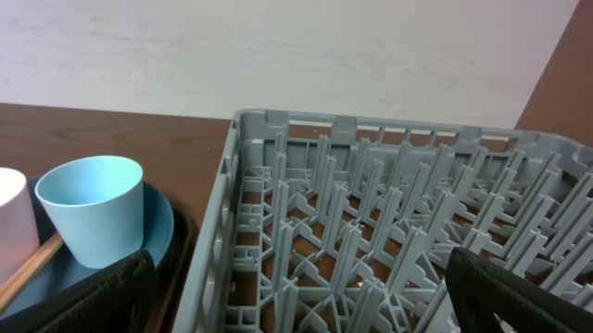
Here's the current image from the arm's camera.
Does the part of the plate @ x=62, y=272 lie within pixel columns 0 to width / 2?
yes
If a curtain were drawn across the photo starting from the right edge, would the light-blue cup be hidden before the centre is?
no
